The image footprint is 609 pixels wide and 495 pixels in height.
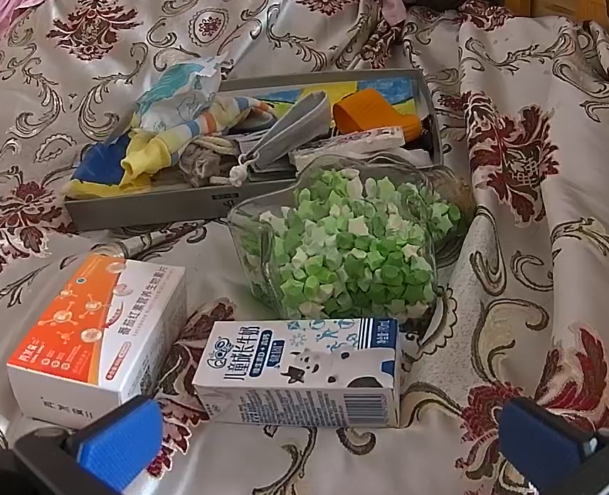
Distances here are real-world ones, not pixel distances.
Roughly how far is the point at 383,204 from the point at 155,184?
0.228 meters

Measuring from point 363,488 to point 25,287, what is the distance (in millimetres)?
296

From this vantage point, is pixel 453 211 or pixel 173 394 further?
pixel 453 211

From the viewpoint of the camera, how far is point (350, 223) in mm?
344

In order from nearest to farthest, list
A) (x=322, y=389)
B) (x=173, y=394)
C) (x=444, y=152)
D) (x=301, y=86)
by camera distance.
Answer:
(x=322, y=389) < (x=173, y=394) < (x=444, y=152) < (x=301, y=86)

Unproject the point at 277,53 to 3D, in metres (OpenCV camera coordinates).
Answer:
(-0.040, -0.269, 0.701)

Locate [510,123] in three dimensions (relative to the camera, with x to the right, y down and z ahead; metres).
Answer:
(0.204, -0.125, 0.489)

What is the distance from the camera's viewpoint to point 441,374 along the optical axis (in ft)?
0.936

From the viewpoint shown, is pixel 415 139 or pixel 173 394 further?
pixel 415 139

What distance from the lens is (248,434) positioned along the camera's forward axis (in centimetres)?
28.6

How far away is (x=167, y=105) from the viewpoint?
431 millimetres

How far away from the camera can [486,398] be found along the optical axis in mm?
271

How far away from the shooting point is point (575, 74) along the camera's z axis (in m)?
0.429

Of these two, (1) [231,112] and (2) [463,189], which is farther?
(1) [231,112]

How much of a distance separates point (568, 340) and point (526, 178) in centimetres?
22.5

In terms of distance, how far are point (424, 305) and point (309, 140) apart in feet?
0.616

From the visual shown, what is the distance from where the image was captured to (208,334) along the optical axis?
34.5 centimetres

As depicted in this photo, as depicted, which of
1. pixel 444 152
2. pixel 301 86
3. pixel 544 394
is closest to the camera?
pixel 544 394

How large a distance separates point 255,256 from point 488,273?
158 mm

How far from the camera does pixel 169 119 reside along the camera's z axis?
437mm

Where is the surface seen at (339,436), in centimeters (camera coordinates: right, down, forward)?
(1.8, 10.1, 27.0)

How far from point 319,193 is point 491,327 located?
0.153 meters

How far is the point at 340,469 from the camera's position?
253 millimetres
